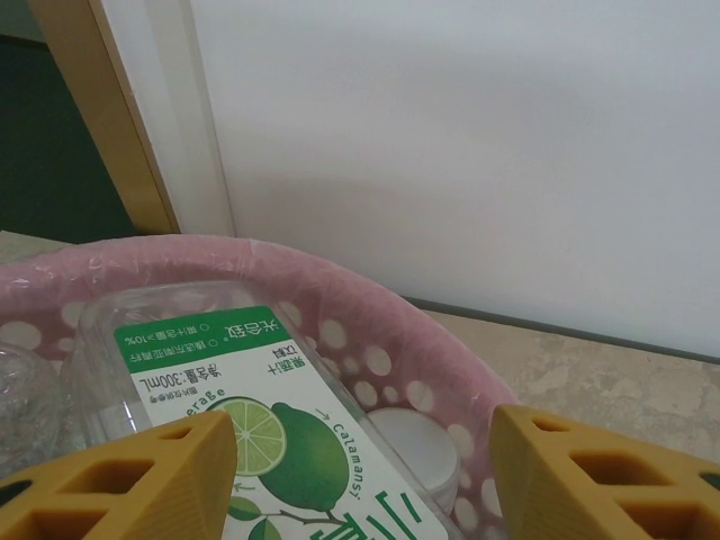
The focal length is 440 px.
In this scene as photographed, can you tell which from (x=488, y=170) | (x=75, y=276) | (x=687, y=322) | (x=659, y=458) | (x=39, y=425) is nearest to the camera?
(x=659, y=458)

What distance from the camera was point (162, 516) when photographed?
6.3 cm

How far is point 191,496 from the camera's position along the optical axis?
2.87 inches

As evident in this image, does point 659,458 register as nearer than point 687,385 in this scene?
Yes

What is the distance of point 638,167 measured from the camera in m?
0.307

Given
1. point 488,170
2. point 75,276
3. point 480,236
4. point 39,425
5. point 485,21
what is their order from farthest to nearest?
point 480,236 → point 488,170 → point 485,21 → point 75,276 → point 39,425

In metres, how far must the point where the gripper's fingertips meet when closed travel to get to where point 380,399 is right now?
0.067

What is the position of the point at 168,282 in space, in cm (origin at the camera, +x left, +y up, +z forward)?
(7.1, -0.6, 16.5)

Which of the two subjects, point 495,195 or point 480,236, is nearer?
point 495,195

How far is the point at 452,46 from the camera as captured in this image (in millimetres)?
268

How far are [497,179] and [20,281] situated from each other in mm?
304

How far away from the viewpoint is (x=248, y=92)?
0.324 m

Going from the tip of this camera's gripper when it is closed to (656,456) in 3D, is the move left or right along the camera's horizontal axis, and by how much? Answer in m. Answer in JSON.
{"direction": "right", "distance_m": 0.046}

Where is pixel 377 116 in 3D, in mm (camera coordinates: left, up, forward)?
(-16, 109, 317)

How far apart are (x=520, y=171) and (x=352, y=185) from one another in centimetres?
13.4

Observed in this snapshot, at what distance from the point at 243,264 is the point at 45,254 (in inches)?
2.83

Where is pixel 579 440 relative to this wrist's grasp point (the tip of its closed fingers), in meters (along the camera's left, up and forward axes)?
(-0.037, 0.005, -0.021)

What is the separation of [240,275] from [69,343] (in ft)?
0.249

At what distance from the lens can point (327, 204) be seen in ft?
1.307

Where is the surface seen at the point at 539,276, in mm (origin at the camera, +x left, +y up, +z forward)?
(-175, -9, 416)

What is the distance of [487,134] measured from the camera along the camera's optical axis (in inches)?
12.22

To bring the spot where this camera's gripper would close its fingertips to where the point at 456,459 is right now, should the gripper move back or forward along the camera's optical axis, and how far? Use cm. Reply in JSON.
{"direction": "forward", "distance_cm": 4.5}

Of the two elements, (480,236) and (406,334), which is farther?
(480,236)

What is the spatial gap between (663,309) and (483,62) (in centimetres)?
31.3

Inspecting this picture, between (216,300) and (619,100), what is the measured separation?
0.272m

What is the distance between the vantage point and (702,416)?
0.415m

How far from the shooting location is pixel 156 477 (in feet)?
0.213
